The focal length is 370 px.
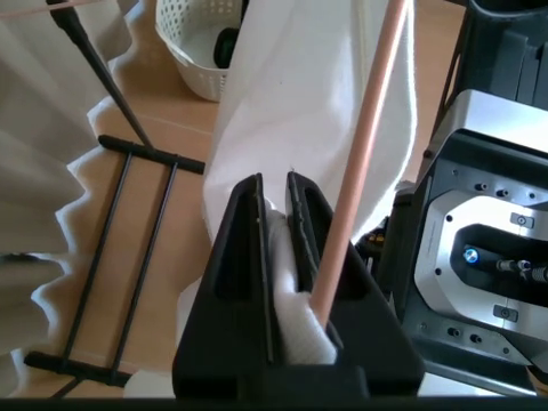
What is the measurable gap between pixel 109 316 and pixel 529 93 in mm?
1280

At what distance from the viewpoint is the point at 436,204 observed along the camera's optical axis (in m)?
0.444

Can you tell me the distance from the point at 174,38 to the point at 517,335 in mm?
1285

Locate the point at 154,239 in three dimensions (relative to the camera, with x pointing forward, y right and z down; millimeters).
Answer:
(1294, -423, 119)

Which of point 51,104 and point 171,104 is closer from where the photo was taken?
point 51,104

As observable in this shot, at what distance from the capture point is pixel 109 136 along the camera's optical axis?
1314mm

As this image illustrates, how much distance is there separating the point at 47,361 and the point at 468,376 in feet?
4.216

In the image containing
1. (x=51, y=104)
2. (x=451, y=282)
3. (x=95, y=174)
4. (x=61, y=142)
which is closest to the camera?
(x=451, y=282)

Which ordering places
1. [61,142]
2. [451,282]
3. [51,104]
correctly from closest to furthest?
1. [451,282]
2. [51,104]
3. [61,142]

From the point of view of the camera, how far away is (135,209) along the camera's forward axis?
4.291 ft

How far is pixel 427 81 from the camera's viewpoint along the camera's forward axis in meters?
1.458

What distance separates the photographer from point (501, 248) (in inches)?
17.73

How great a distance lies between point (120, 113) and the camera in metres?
1.345

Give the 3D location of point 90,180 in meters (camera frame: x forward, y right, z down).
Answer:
(1.306, -0.665, -0.090)

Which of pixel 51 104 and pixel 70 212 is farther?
pixel 70 212

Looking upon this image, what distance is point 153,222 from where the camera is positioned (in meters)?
1.308

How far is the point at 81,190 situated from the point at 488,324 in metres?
1.276

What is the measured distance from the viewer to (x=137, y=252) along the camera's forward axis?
1.287m

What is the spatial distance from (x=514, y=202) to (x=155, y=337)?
1146mm

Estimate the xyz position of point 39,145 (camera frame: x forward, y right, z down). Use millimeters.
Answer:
(1054, -697, -179)

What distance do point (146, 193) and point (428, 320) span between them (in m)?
1.106

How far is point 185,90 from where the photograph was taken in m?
1.390

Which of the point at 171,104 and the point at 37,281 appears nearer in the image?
the point at 37,281
